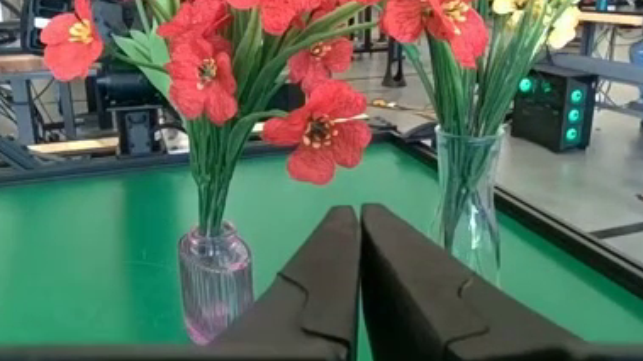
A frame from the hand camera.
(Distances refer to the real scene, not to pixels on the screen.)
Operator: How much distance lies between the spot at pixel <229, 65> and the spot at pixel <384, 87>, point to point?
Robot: It comes to 453.3 cm.
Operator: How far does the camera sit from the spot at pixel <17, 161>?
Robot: Close to 67.9 cm.
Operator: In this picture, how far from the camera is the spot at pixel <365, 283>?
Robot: Roughly 9.2 cm.
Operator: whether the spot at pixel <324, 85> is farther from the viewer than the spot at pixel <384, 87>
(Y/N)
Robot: N
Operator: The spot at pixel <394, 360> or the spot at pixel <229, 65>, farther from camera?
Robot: Probably the spot at pixel <229, 65>.
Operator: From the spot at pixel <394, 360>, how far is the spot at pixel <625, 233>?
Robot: Somewhere around 257.3 cm.
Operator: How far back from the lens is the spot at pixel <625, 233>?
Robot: Somewhere near 233.1 cm.
